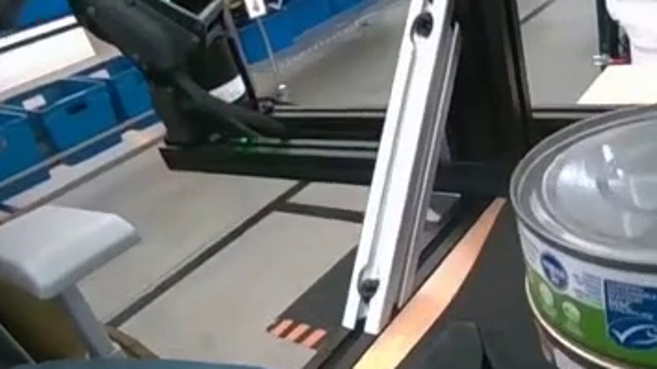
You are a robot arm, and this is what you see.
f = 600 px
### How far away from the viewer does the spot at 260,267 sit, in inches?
76.3 inches.

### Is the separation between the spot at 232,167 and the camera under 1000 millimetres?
Yes.

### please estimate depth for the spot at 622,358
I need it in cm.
12.6 centimetres.

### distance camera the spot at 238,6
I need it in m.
3.381 metres.

